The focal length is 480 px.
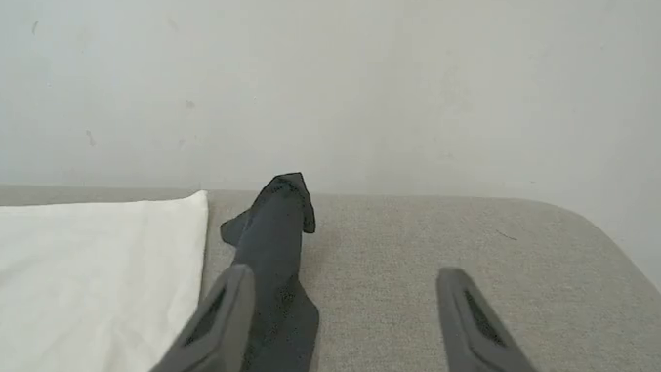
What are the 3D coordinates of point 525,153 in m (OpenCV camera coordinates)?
(0.247, -0.040, 0.608)

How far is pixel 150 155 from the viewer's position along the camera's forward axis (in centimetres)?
60.2

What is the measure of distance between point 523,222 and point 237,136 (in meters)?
0.339

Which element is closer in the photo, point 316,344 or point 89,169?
point 316,344

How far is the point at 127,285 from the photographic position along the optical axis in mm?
334

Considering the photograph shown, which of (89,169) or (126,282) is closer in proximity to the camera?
(126,282)

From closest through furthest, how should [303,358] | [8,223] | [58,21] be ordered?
[303,358] < [8,223] < [58,21]

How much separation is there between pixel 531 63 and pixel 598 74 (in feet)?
0.270

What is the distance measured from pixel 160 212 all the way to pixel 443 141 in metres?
0.344

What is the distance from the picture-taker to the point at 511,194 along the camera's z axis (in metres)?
0.639

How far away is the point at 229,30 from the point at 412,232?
0.951 feet

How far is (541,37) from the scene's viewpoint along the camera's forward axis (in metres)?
0.532

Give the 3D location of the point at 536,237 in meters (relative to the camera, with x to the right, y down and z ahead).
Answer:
(0.192, 0.049, 0.443)

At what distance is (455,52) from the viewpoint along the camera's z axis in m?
0.540

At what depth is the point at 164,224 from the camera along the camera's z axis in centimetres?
41.1

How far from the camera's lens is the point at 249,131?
23.14 inches

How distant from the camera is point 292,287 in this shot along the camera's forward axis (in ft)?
1.070

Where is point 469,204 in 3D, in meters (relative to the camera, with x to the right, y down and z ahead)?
(0.143, 0.020, 0.495)

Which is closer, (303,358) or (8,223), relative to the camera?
(303,358)

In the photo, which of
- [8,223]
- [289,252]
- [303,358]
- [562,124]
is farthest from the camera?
[562,124]

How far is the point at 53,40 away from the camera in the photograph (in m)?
0.529

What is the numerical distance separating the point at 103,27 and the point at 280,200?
0.323 m

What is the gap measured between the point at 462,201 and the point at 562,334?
19.8cm
